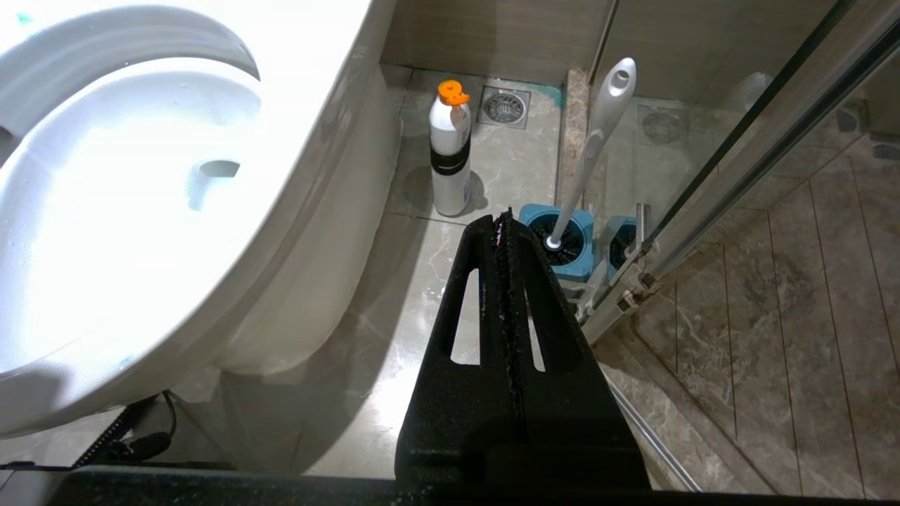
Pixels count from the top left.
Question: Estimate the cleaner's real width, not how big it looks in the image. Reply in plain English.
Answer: That'd be about 59mm.

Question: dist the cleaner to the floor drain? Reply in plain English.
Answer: They're about 320mm apart.

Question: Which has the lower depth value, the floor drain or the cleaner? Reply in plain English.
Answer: Should be the cleaner.

